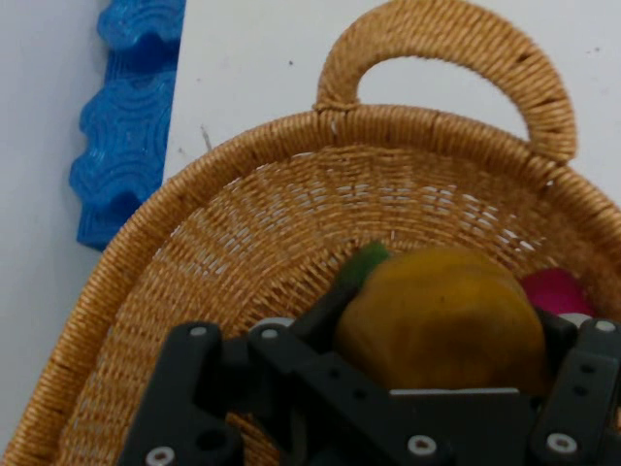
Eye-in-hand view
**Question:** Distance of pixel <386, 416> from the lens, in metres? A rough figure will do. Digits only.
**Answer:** 0.10

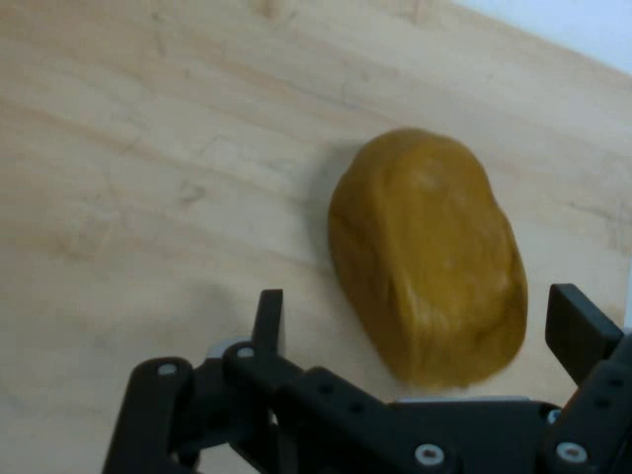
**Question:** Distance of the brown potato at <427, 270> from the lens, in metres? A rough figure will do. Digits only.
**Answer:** 0.19

